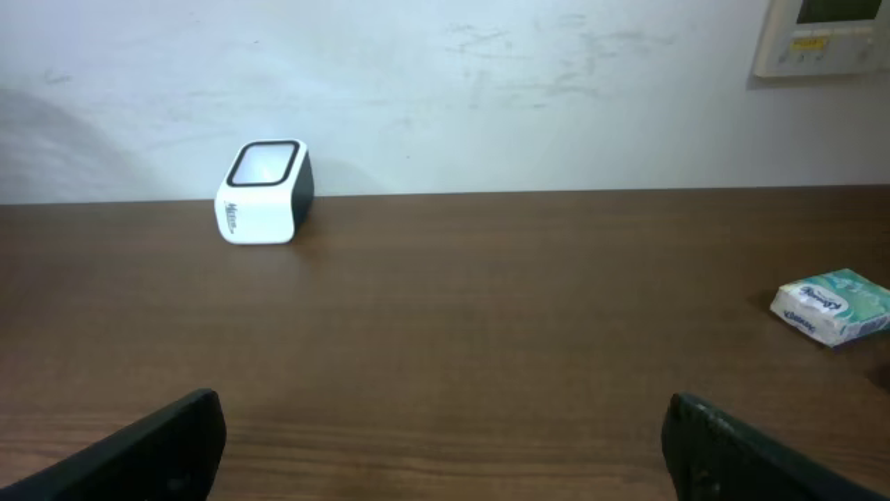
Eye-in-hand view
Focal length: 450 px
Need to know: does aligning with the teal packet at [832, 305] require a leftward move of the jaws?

no

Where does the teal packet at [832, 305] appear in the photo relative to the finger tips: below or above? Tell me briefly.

The teal packet at [832, 305] appears above the finger tips in the photo.

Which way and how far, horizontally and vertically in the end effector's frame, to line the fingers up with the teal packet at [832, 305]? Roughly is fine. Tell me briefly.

The gripper should go 30 cm right and 11 cm down.

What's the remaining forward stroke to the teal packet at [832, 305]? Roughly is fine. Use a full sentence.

The remaining forward travel before the fingers are even with the teal packet at [832, 305] is 22 cm.

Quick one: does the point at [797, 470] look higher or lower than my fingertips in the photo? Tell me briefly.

In the photo, the point at [797, 470] appears lower than the fingertips.

